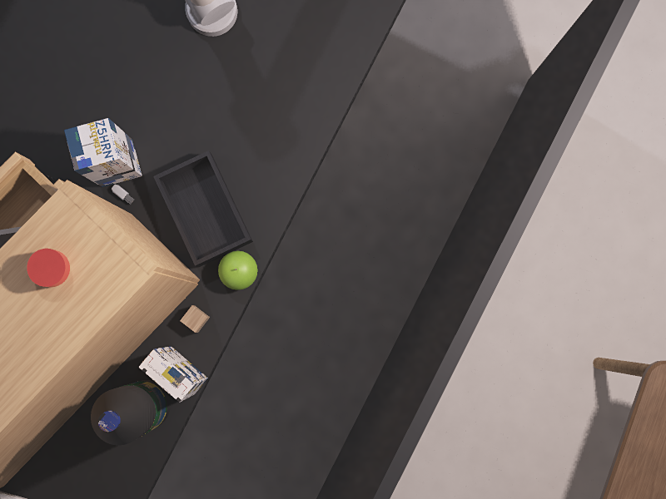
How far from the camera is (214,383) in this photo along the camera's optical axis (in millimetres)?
2505

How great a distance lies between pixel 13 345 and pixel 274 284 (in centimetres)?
115.0

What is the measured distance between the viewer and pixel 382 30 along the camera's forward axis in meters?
1.902

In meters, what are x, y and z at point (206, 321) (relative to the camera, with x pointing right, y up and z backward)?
(-0.225, -0.128, -1.856)

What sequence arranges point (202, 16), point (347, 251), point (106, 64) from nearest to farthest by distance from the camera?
point (202, 16)
point (106, 64)
point (347, 251)

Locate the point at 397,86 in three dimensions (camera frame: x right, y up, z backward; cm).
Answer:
(15.8, 40.0, -255.4)

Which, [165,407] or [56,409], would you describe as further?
[165,407]

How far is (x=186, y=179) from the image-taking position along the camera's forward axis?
1.880 m

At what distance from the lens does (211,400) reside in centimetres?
250.2

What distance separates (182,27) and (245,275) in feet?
1.556

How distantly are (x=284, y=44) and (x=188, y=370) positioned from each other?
2.013 ft

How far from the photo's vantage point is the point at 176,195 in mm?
1878

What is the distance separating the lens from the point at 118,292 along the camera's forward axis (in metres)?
1.414

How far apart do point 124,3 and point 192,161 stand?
1.089 ft

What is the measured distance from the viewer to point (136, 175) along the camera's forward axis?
1859 millimetres

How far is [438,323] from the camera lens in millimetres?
1726

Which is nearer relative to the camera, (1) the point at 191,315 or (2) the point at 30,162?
(2) the point at 30,162
